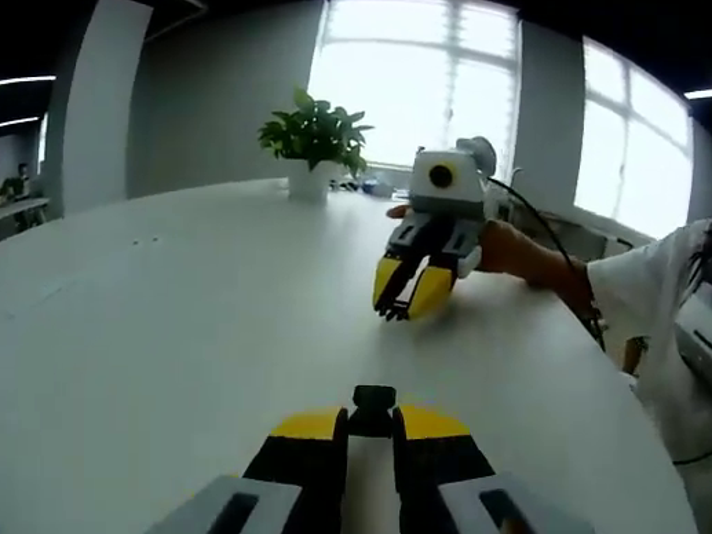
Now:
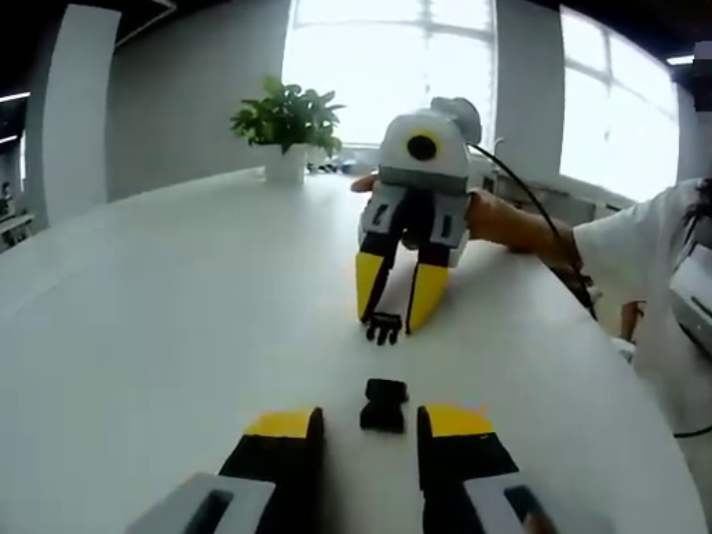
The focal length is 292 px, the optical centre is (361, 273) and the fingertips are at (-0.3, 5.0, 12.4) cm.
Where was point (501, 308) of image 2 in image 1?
[510, 329]
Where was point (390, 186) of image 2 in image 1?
[419, 213]
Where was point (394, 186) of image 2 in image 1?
[422, 213]
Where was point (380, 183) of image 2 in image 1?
[412, 211]
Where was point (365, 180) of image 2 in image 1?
[399, 209]
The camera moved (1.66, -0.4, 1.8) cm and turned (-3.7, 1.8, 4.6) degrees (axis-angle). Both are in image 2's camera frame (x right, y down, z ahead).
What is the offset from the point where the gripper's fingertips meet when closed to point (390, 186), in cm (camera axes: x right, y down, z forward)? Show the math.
In image 1: (419, 213)
Lens distortion: too large to triangulate
Depth by eye: about 24.7 cm
Right of the camera: about 2.5 cm
Down from the camera: about -7.6 cm
From the fingertips = (right, down, depth) - fingertips = (2.5, -7.6, 24.7) - (-0.3, 5.0, 12.4) = (2.8, -12.6, 12.3) cm
Would closing now pinch that exact spot? no
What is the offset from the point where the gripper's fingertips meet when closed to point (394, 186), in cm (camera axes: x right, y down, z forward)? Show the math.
In image 1: (422, 213)
Lens distortion: too large to triangulate
Depth by eye: about 24.6 cm
Right of the camera: about 2.9 cm
Down from the camera: about -7.6 cm
From the fingertips = (right, down, depth) - fingertips = (2.9, -7.6, 24.6) - (-0.3, 5.0, 12.4) = (3.2, -12.6, 12.2) cm
Would closing now pinch that exact spot? no
